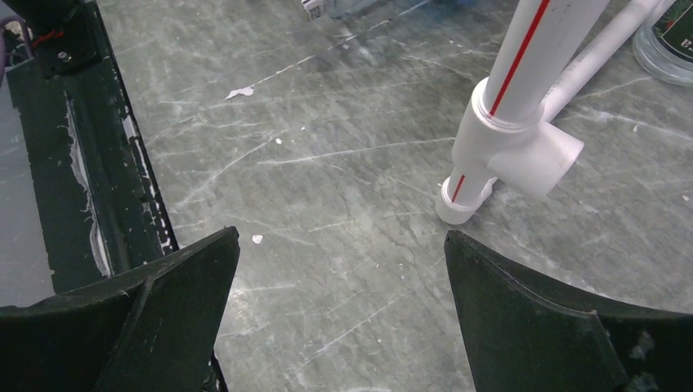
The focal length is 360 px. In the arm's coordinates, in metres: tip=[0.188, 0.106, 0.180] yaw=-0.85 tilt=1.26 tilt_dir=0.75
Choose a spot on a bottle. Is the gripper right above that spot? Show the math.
Bottle: at (663, 44)
Where the gripper would land: (364, 290)
Error right in the picture ≈ 0.292 m
Error up in the picture ≈ 0.225 m
Picture right, in the arm's axes = (cos(yaw), sin(yaw)) = (cos(-0.85), sin(-0.85)) = (0.660, -0.751)
Picture up, in the arm's axes = (-sin(yaw), cos(yaw)) = (0.751, 0.660)
Move = error right · picture right + error up · picture up = 0.292 · (0.660, -0.751) + 0.225 · (0.751, 0.660) = (0.362, -0.071) m
New position = tip + move = (0.188, 0.106) + (0.362, -0.071) = (0.550, 0.035) m
Length of the move = √(0.362² + (-0.071)²) = 0.369 m
Lined up (within 0.02 m)? 0.369 ≥ 0.02, so no
